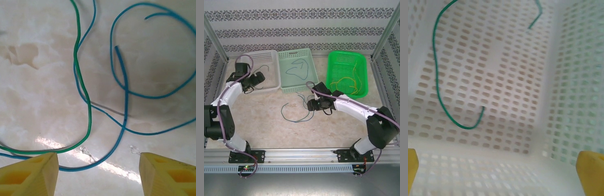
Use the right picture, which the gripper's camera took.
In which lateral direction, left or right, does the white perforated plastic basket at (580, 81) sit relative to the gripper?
The lateral correction needed for the white perforated plastic basket at (580, 81) is to the right.
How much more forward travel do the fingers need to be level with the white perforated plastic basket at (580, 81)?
Looking down the gripper's axis, the fingertips are behind the white perforated plastic basket at (580, 81) by 14 centimetres.
